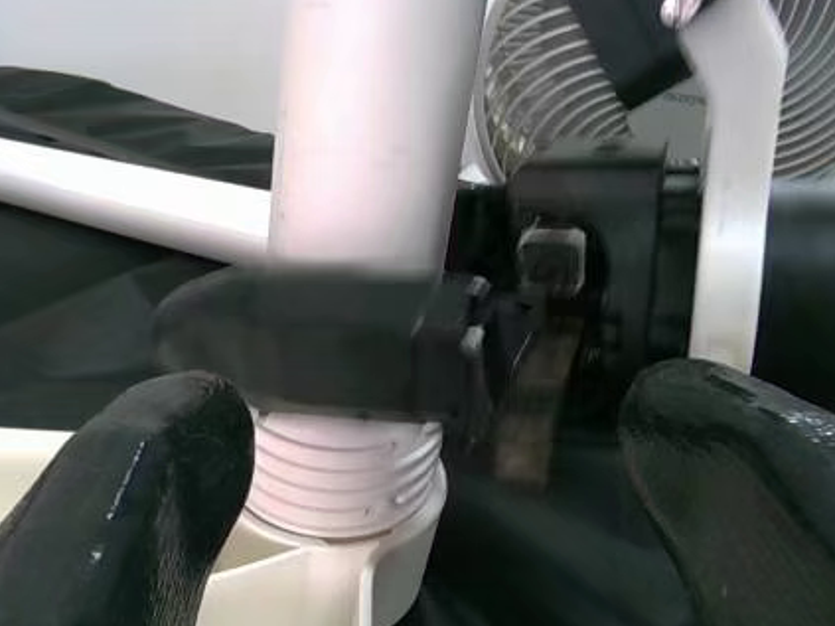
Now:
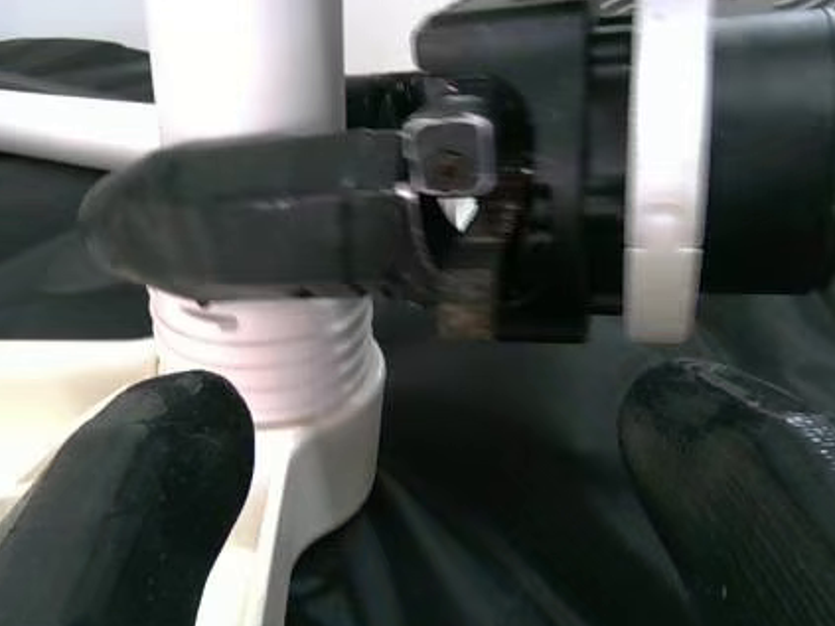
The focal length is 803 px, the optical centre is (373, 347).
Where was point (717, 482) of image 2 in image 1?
on the gripper
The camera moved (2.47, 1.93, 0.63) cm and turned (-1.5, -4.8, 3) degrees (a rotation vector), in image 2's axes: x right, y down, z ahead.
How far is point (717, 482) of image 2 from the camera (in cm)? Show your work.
Match in image 1: it moves with the camera, so can't triangulate
Estimated depth ≈ 7.6 cm
